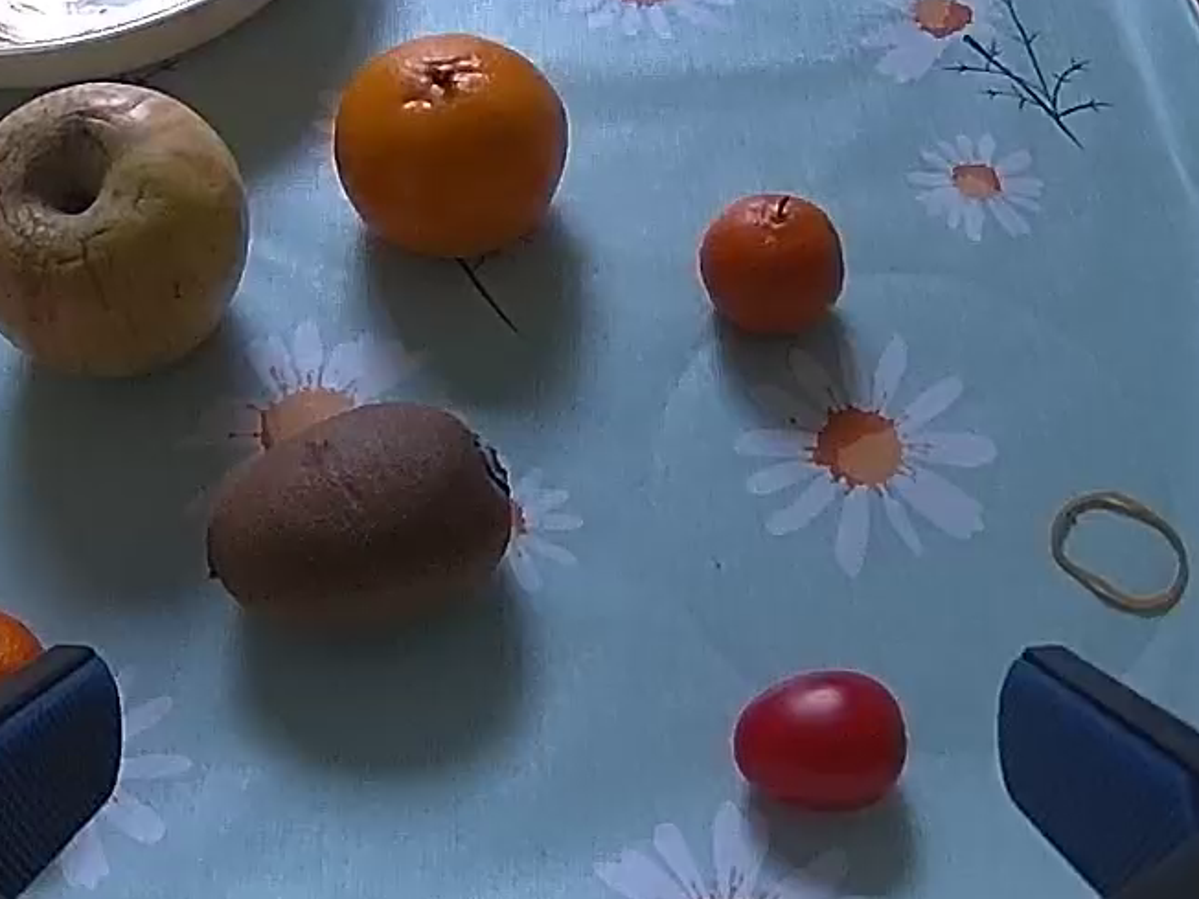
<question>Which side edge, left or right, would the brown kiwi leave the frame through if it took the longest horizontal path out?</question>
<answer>Right.</answer>
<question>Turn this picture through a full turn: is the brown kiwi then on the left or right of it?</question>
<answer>Left.</answer>
